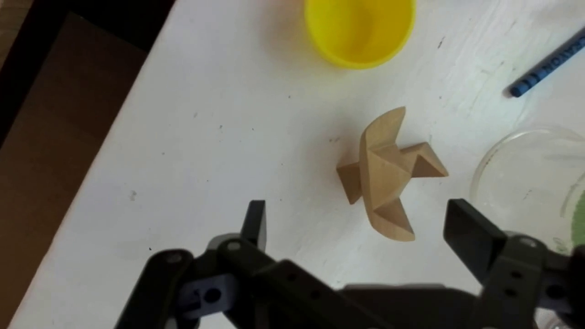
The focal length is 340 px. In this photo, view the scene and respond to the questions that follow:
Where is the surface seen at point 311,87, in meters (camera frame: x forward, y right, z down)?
(0.209, 0.010, -0.050)

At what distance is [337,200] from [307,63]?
90 millimetres

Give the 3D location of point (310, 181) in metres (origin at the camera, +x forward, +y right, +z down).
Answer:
(0.218, 0.010, 0.009)

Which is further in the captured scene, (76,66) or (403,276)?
(76,66)

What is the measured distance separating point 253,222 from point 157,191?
10.7 cm

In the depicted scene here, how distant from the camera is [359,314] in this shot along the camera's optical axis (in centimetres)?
7.5

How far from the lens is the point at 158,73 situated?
0.663 ft

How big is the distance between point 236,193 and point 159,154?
54mm

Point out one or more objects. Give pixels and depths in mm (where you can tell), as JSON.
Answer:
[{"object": "blue crayon", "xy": [549, 64], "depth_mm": 210}, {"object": "yellow bowl", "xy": [358, 28], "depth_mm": 202}, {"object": "clear glass", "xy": [485, 169]}]

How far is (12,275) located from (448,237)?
57.56 inches

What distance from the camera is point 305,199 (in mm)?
220

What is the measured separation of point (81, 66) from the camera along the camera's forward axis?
3.395 feet

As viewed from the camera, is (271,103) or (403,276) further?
(403,276)

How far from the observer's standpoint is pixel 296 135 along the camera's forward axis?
0.213 meters

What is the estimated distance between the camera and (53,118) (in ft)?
3.455

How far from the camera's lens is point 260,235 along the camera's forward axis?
0.433 feet

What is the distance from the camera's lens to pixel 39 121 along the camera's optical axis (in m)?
1.049

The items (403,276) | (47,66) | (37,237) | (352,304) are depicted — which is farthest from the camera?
(37,237)
